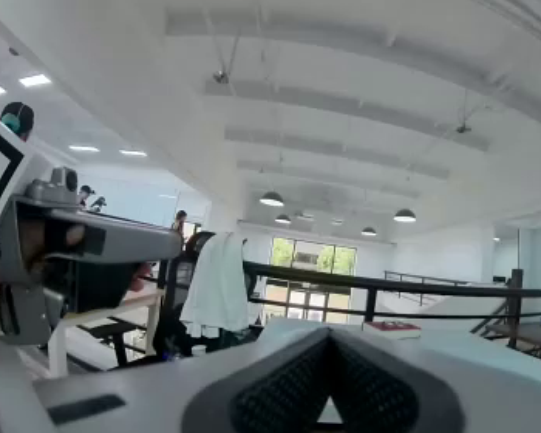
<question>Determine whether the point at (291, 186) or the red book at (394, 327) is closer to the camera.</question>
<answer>It's the red book at (394, 327).</answer>
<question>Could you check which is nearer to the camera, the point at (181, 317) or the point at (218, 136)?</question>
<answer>Closer: the point at (181, 317)</answer>
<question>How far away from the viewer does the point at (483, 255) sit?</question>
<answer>3.33 m from the camera.</answer>
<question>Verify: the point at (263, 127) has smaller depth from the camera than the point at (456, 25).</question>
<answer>nope</answer>
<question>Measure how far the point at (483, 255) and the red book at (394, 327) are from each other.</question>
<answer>About 4.22 m apart.</answer>
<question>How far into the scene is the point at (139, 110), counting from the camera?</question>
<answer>Roughly 2.98 m.</answer>
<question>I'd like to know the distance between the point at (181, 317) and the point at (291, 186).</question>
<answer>It's about 5.76 m.</answer>
